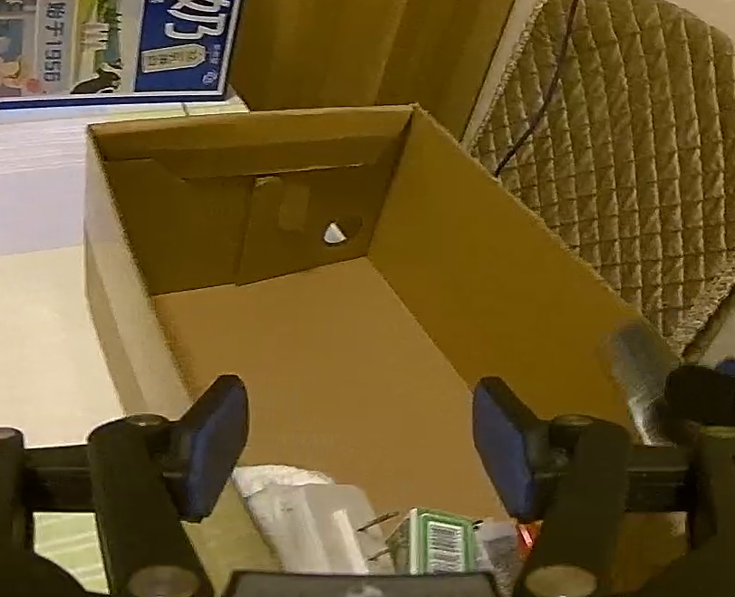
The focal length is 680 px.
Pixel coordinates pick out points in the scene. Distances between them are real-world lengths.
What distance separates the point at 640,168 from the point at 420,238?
0.41 meters

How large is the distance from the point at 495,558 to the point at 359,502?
68 millimetres

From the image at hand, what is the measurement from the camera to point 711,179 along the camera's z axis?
0.66 meters

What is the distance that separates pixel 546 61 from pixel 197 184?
58.7 centimetres

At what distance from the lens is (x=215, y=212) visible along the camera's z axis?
1.299 feet

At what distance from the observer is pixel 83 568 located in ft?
0.93

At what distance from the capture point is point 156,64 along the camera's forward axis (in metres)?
0.57

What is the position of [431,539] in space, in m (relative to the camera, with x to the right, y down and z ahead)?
(0.028, 0.106, 0.282)

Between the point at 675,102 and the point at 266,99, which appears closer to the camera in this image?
the point at 675,102

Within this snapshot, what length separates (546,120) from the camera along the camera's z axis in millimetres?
824

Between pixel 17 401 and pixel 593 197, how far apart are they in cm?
67.4

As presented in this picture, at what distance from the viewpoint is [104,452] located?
0.09 meters

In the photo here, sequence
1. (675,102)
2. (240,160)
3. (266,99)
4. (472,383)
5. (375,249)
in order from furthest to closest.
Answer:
(266,99)
(675,102)
(375,249)
(472,383)
(240,160)

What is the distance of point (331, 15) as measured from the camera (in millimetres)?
749

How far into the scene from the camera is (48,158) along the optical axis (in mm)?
493

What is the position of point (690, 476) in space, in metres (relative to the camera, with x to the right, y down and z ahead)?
(0.047, 0.027, 0.090)

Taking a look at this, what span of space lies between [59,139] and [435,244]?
32.6cm

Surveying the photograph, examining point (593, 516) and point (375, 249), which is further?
point (375, 249)

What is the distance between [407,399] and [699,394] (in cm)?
24.0

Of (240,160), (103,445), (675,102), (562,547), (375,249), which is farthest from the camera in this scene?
(675,102)

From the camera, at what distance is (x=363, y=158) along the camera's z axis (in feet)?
1.39

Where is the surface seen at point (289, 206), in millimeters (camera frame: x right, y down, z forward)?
(-49, -58, 423)

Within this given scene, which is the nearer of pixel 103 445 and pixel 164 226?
pixel 103 445
